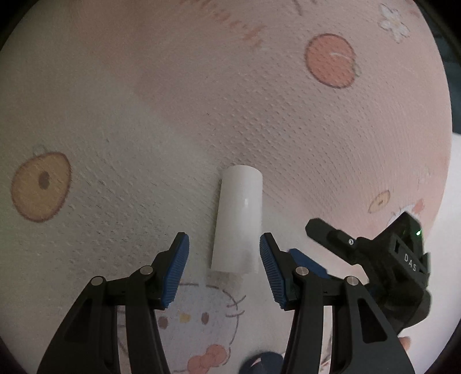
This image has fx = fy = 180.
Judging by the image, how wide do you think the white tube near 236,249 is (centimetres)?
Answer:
about 4.0 cm
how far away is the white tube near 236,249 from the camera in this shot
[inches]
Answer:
about 5.4 in
